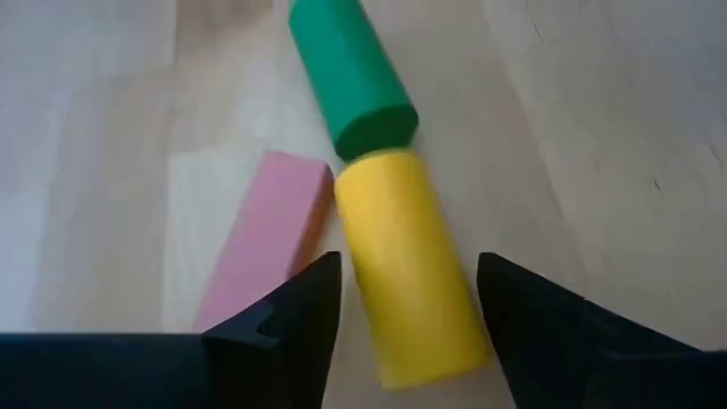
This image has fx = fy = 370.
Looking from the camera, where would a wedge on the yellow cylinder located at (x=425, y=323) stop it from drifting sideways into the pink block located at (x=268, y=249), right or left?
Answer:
Left.
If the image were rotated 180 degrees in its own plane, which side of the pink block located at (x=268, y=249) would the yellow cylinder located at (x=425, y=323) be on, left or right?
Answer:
Left.
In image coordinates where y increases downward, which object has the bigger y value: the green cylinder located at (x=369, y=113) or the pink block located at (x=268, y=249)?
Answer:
The pink block.
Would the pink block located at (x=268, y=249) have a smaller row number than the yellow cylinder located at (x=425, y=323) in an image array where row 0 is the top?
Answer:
Yes.
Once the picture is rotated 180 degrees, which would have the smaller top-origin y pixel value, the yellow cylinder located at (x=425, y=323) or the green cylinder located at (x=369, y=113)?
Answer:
The yellow cylinder.
